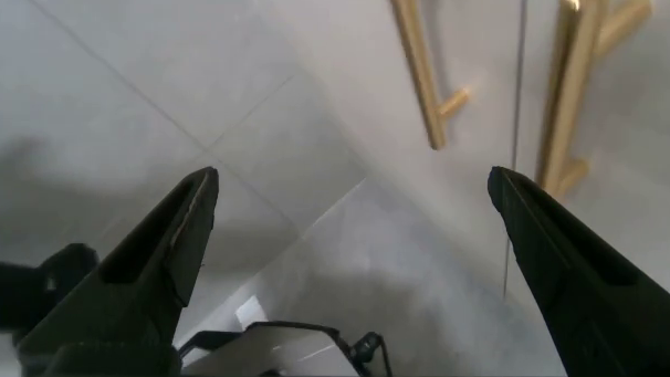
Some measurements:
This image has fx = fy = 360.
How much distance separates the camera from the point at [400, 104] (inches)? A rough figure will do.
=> around 13in
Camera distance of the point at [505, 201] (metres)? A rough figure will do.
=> around 0.11m
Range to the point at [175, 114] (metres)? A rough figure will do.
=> around 0.56m
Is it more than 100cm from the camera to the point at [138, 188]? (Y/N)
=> N
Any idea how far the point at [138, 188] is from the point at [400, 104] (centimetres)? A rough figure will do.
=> around 49cm
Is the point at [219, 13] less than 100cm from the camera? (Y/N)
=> Y
